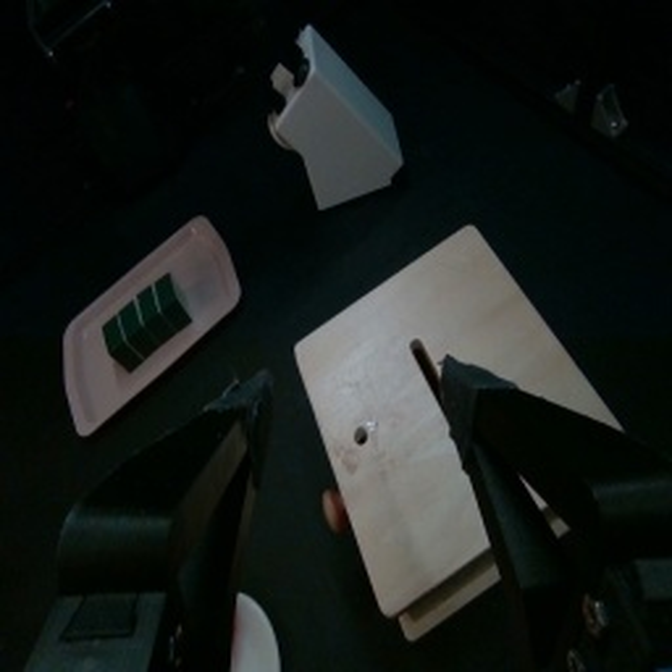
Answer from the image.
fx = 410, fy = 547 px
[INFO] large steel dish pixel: Not in view
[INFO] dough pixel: Not in this picture
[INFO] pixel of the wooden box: (416, 463)
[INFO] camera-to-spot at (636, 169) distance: 40.4 centimetres
